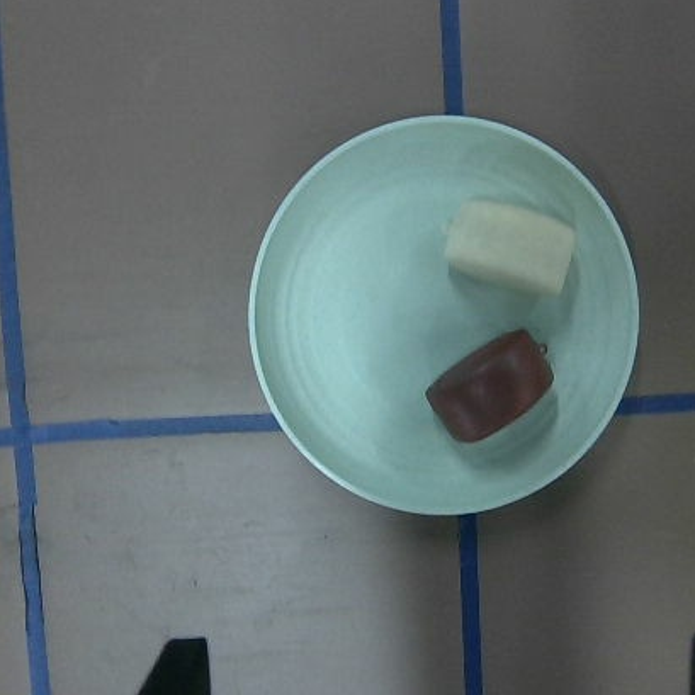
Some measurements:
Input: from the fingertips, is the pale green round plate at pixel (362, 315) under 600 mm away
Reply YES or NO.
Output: YES
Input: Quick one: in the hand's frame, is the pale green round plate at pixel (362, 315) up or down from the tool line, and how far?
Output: up: 59 mm
